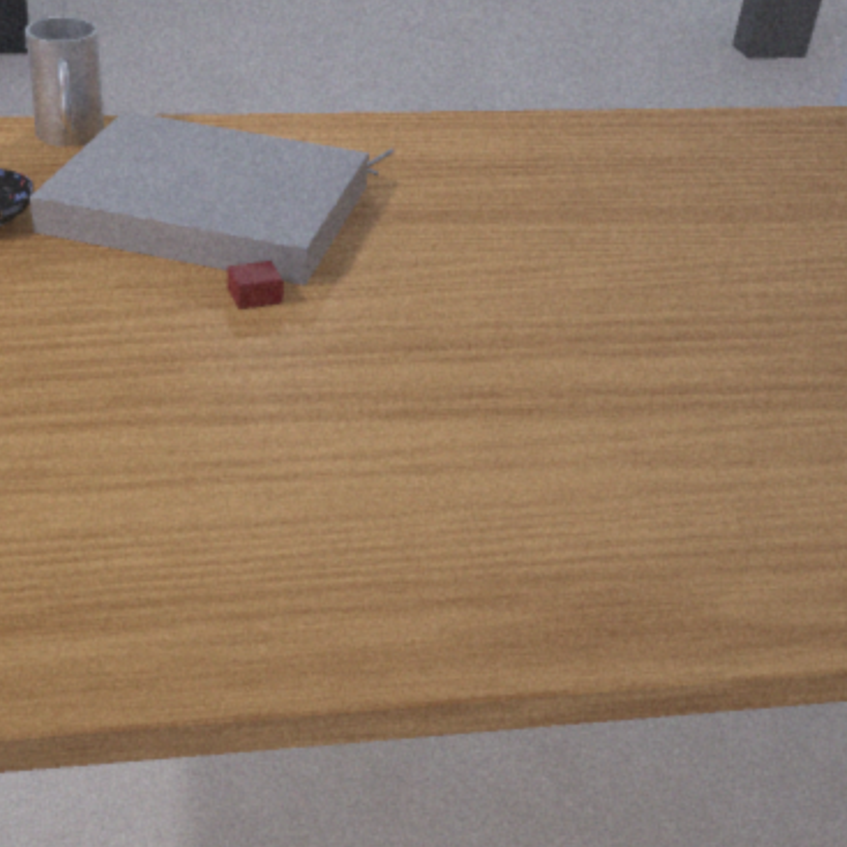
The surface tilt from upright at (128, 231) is 0°.
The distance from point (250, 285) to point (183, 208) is 4.5 inches.
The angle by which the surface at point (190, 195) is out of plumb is 90°.
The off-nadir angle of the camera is 53°.
